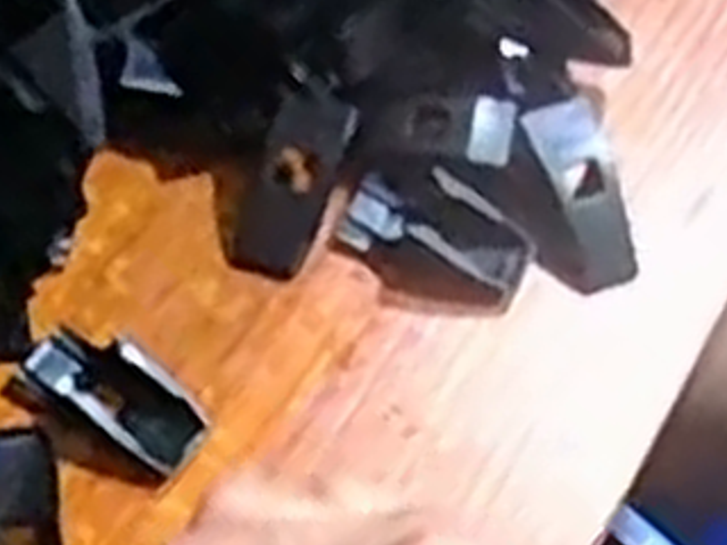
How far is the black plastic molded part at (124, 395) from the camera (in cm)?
36.5
